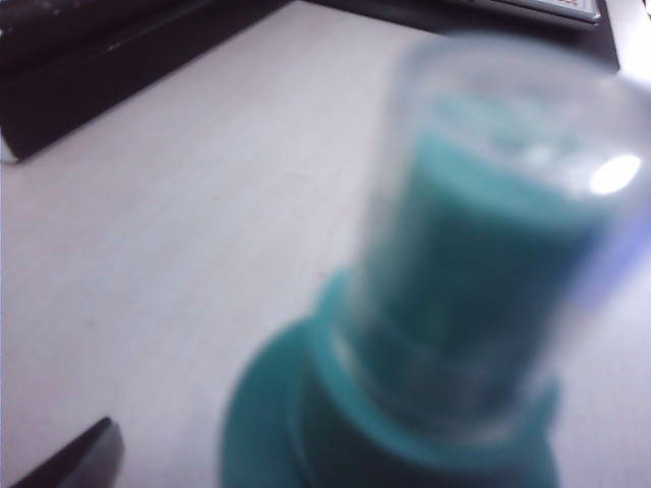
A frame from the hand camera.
Q1. Identify whichever of the spot at pixel (x=411, y=260) and the spot at pixel (x=126, y=464) lies farther from the camera.
A1. The spot at pixel (x=411, y=260)

Q2. Identify whichever of the spot at pixel (x=148, y=368) and the spot at pixel (x=449, y=345) lies farther from the camera.
A2. The spot at pixel (x=449, y=345)

Q3. Identify whichever of the spot at pixel (x=344, y=151) and the spot at pixel (x=66, y=243) lies farther from the camera.
A3. The spot at pixel (x=344, y=151)

Q4. Tell me the distance from the viewpoint to the spot at pixel (x=455, y=195). I need it in meters. Round it.
A4. 0.21 m

